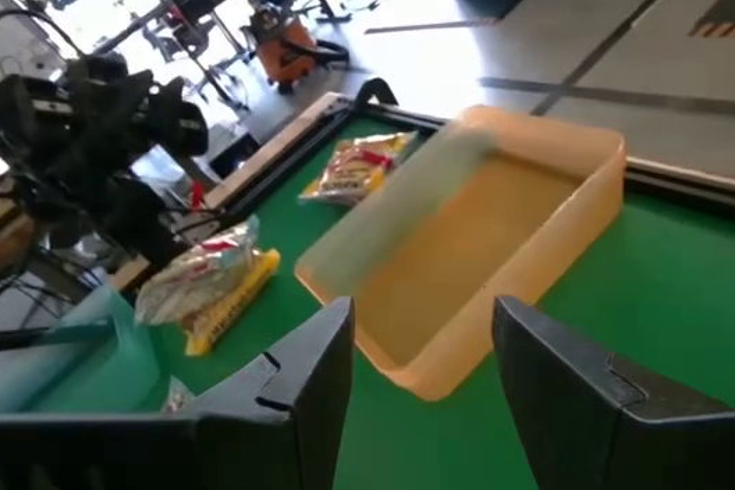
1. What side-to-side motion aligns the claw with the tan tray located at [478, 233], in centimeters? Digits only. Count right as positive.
7.2
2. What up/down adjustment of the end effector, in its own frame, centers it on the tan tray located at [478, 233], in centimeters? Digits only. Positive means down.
8.7
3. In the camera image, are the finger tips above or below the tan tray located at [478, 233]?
below
